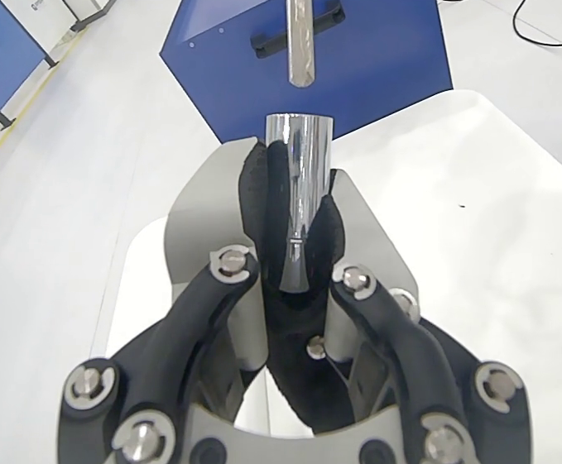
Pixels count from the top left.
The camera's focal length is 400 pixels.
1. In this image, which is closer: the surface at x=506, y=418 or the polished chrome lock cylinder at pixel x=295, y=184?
The surface at x=506, y=418
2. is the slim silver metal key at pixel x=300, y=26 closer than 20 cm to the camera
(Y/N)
Y
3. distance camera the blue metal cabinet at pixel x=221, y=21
About 59.0 cm
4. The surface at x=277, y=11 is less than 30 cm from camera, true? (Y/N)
N
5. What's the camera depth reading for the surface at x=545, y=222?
About 38.7 cm
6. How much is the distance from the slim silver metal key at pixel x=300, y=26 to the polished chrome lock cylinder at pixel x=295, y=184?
About 4.7 cm
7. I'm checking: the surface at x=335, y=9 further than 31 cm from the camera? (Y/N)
Y
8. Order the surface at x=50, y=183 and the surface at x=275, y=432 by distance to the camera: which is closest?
The surface at x=275, y=432
